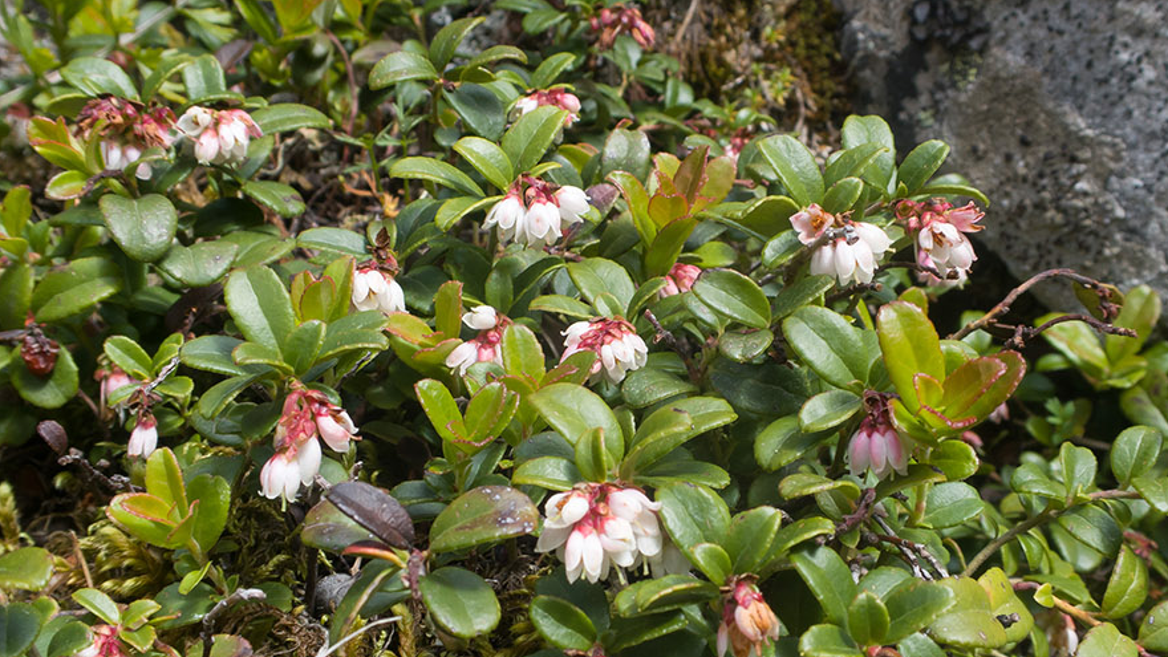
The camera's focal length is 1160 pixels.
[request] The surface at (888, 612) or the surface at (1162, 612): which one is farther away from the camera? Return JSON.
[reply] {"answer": "surface at (1162, 612)"}
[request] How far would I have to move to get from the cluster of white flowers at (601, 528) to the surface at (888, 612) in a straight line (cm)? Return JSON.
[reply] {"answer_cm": 4.8}
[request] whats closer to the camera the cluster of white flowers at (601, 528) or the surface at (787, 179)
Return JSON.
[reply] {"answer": "cluster of white flowers at (601, 528)"}
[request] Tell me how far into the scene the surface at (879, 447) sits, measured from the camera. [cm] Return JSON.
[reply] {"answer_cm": 19.3}
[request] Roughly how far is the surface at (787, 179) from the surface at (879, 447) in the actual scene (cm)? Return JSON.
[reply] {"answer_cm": 5.9}
